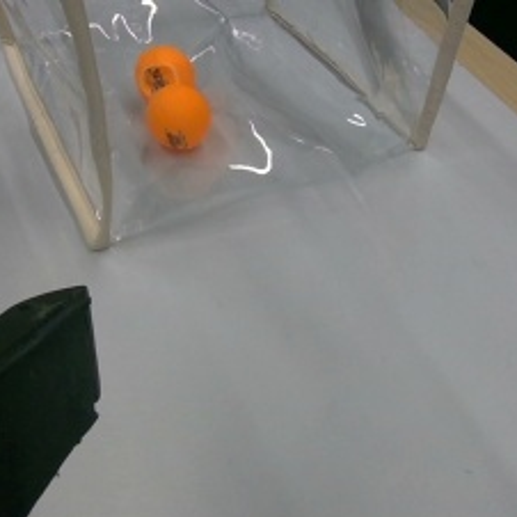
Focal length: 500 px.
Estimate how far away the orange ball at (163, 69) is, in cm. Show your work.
True span ≈ 3.7 cm
Edges: (136, 77), (189, 62)
Span in pixels = √((189 - 136)² + (77 - 62)²) = 55 px
Depth = focal length × true span / span in pixels = 500 × 3.7 / 55 = 33.6 cm
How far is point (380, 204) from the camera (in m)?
0.326
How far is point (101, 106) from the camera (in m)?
0.202
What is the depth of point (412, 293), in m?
0.289
